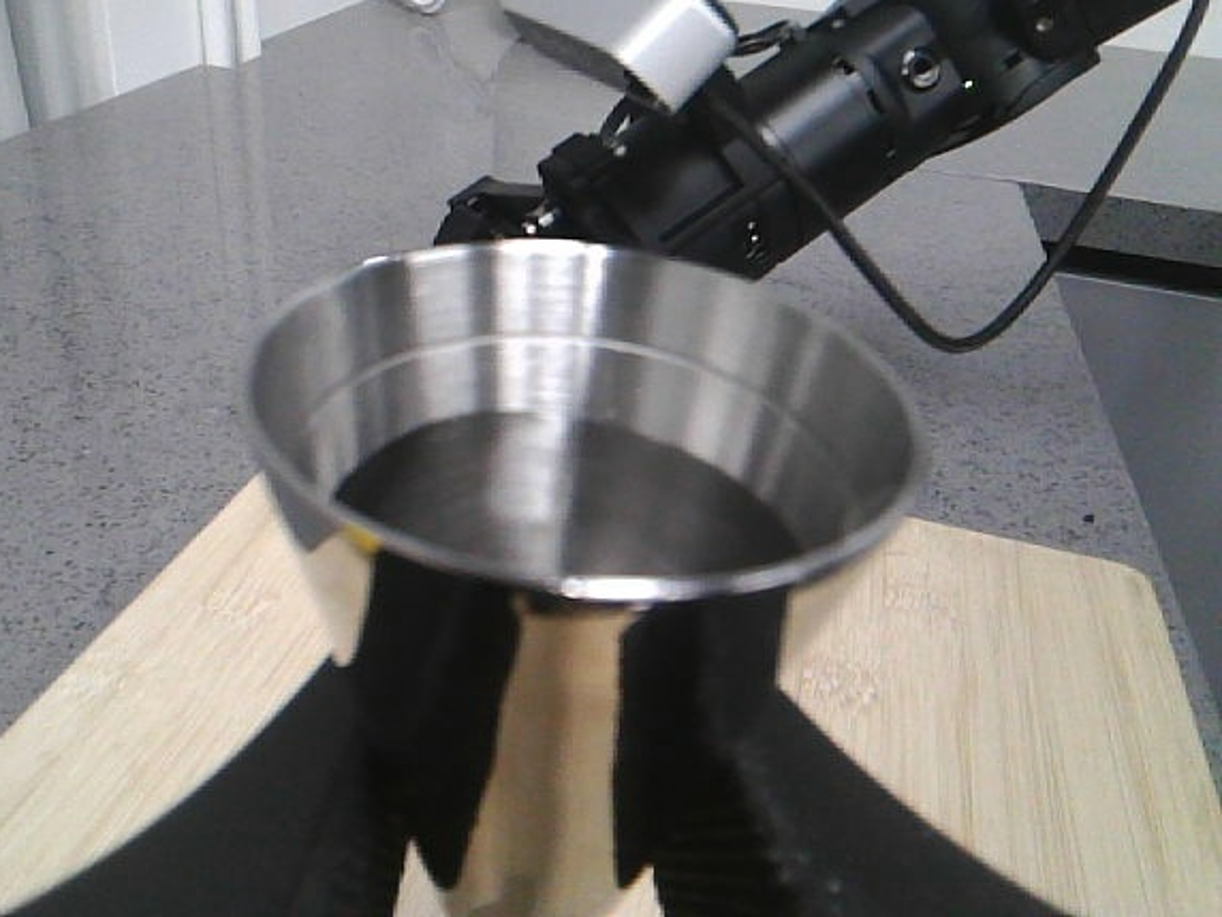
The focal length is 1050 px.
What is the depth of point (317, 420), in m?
0.082
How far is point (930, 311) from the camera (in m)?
0.541
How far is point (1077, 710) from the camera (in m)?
0.278
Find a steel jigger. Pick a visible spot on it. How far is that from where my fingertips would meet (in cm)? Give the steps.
Where the fingertips would meet: at (536, 660), depth: about 11.6 cm
Steel jigger: at (560, 467), depth: about 9.6 cm
Ahead = object depth - fingertip depth = 9.6 - 11.6 = -2.0 cm
Right of the fingertips: about 0.2 cm
Down from the fingertips: about -2.3 cm
Total distance = sqrt(ahead^2 + right^2 + down^2) = sqrt((-2.0)^2 + 0.2^2 + (-2.3)^2) = 3.1 cm
